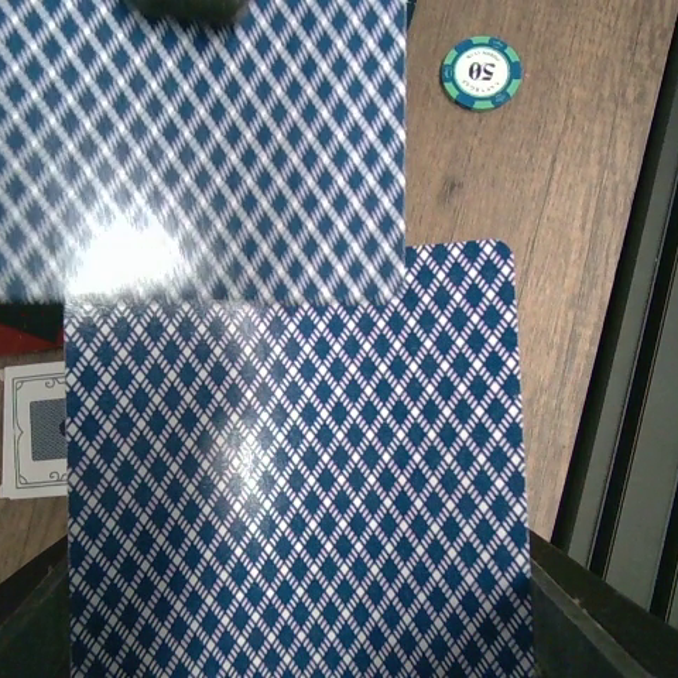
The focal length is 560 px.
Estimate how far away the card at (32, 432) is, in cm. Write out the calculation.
Physical span: about 6.4 cm
Edges: (32, 365), (32, 497)
Span in the image = 497 - 365 = 132 px
Depth = focal length * physical span / span in the image = 560 * 6.4 / 132 = 27.2 cm
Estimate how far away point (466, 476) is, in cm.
7.2
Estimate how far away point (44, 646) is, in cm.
6.3
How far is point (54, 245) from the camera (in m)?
0.065
